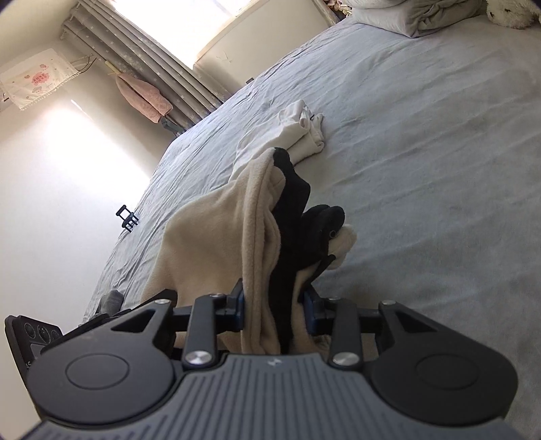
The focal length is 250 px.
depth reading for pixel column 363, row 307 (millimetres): 187
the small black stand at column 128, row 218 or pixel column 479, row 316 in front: pixel column 479, row 316
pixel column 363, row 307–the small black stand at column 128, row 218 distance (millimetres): 1171
